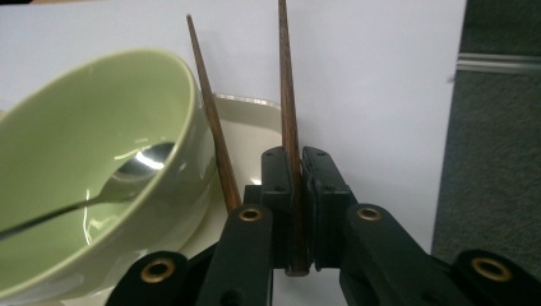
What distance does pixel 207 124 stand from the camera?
0.123m

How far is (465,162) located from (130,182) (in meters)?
0.917

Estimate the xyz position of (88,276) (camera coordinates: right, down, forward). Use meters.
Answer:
(-0.060, 0.041, 0.091)

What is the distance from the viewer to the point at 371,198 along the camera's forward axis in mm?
138

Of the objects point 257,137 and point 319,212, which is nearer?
point 319,212

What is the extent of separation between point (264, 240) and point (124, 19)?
0.395 meters

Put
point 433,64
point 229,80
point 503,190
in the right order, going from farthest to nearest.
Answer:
point 503,190 > point 229,80 > point 433,64

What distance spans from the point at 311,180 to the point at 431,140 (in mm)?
97

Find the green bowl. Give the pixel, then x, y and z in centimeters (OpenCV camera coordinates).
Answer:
(96,153), at (-10.7, 0.0, 17.0)

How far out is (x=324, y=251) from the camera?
79mm

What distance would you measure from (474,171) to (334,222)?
0.902m

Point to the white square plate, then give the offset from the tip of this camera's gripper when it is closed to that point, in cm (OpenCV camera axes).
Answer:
(246, 128), offset (-2.4, -2.3, 7.3)

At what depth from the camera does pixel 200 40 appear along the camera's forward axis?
0.894 feet

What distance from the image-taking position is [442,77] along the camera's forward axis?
0.168 metres

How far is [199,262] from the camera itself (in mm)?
63

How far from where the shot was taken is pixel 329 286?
0.396 ft

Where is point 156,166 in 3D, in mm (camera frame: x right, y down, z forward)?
(-64, 8, 156)

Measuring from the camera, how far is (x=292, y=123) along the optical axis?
0.125m

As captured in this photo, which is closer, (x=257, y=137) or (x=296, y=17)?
(x=257, y=137)
